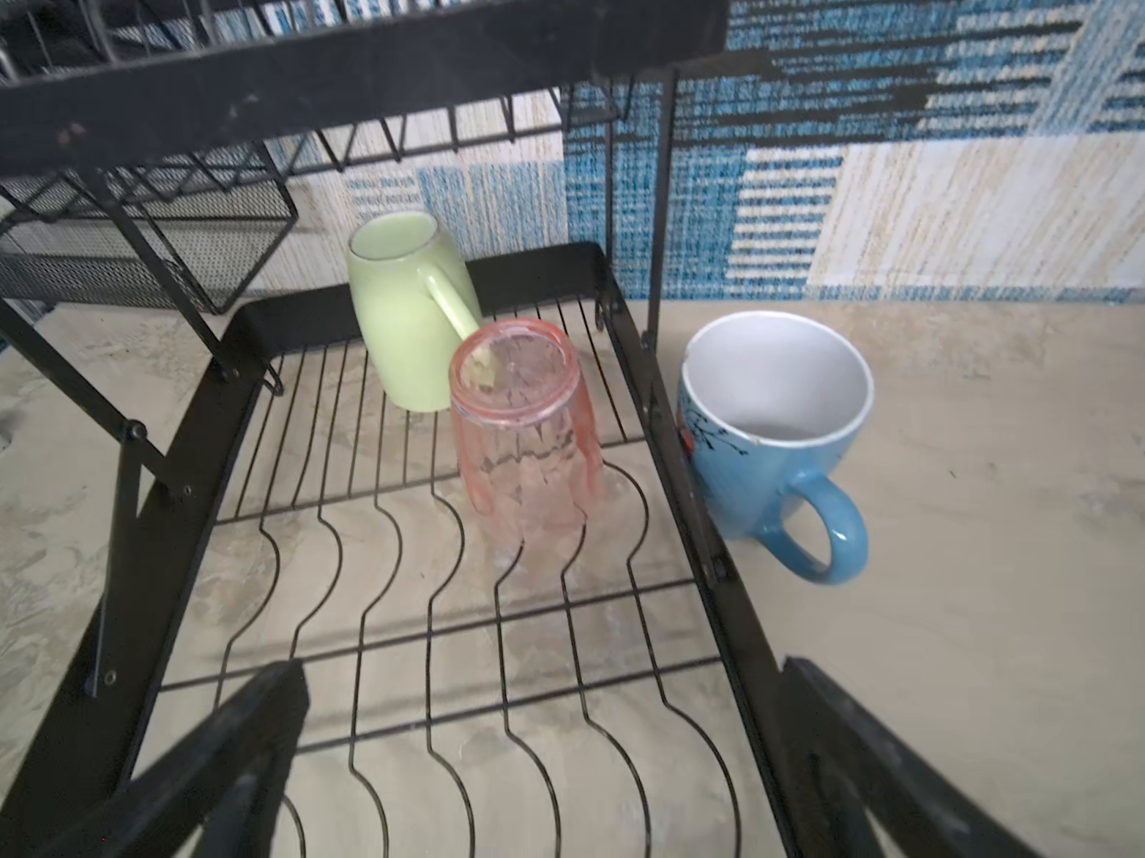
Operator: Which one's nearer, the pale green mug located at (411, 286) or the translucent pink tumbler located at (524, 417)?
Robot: The translucent pink tumbler.
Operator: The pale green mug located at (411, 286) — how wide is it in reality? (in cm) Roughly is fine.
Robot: About 7 centimeters, judging by the image.
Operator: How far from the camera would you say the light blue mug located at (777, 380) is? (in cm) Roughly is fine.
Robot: The depth is 26 centimeters.
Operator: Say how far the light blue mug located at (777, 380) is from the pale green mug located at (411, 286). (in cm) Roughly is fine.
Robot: approx 21 centimeters
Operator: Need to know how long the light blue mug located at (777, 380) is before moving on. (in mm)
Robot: I'd say 118 millimeters.
